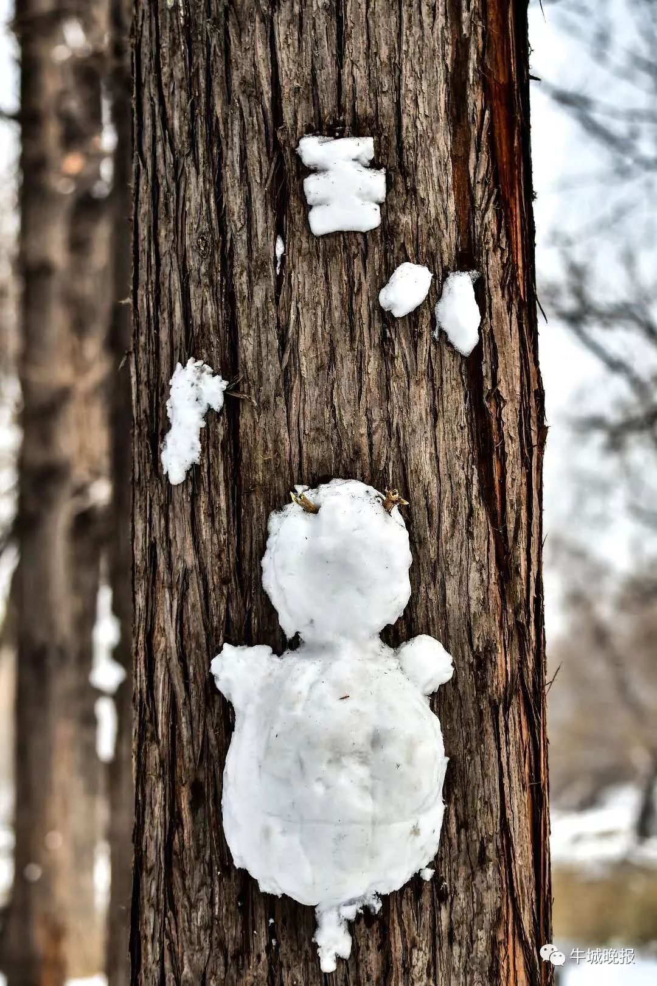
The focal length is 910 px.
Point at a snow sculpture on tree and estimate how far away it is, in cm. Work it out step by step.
Location: (334, 716)
Opposite edges: (330, 968), (338, 479)
Size in the image = sqrt((338 - 330)**2 + (968 - 479)**2) = 489 px
Physical size ~ 38.0 cm
Distance = focal length * physical size / size in the image = 910 * 38.0 / 489 = 70.7 cm
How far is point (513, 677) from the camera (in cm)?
76.2
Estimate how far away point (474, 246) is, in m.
0.769
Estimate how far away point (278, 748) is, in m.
0.699
